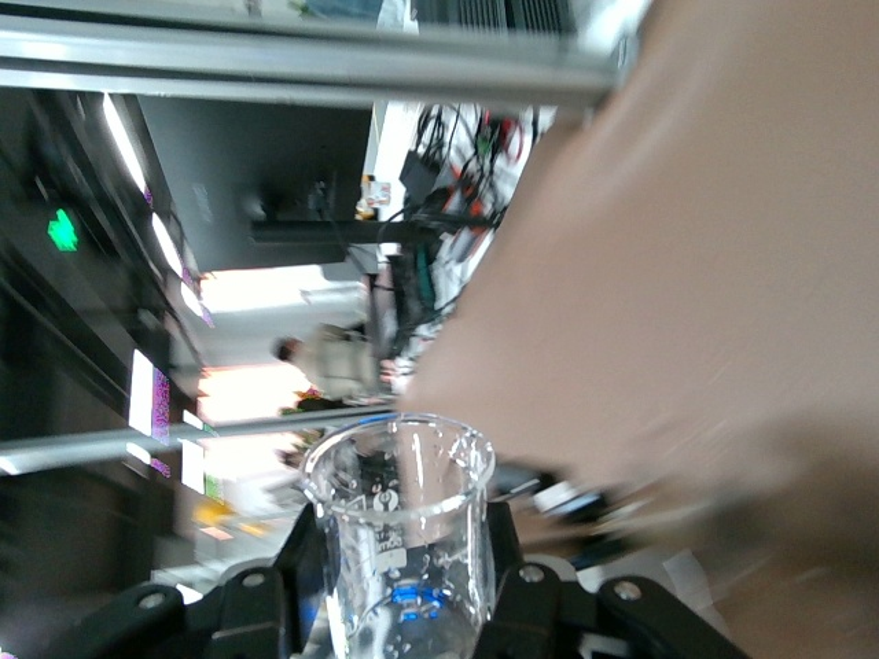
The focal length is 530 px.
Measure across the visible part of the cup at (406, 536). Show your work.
Actual size ≈ 4.2 cm
Edges: (326, 536), (488, 536)
Size in pixels = 488 − 326 = 162 px
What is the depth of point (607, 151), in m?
0.437
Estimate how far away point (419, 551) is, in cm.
12.7
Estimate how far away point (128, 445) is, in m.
1.283
